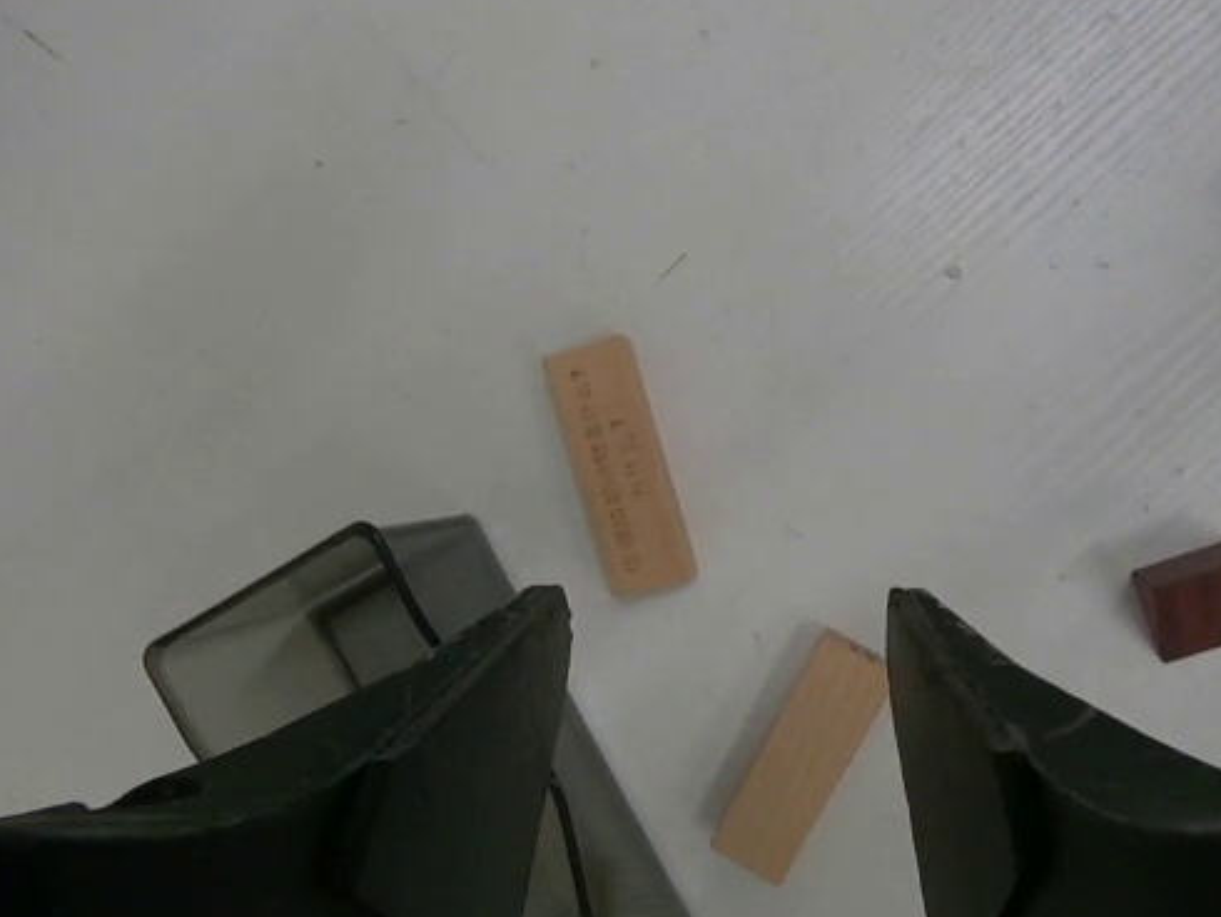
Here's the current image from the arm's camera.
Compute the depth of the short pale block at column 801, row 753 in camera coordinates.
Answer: 28.7 cm.
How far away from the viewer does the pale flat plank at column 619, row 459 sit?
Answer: 28.6 cm.
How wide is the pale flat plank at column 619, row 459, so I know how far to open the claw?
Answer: 2.7 cm.
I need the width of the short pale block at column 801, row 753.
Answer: 2.5 cm.
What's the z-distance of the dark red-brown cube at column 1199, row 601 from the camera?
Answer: 25.9 cm.
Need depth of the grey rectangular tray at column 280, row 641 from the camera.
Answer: 30.3 cm.
